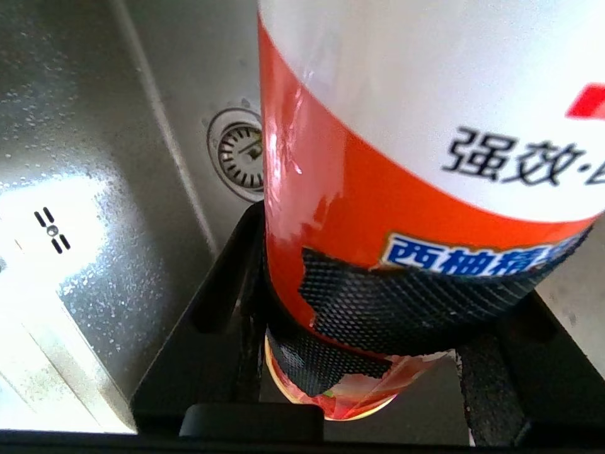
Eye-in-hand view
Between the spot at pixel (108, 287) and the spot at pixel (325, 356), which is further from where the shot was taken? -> the spot at pixel (108, 287)
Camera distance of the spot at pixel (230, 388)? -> ~7.7 centimeters
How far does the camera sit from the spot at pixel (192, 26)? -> ~43.0 centimeters
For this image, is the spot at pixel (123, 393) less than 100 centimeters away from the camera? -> yes
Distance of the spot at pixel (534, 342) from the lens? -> ~8.3 centimeters
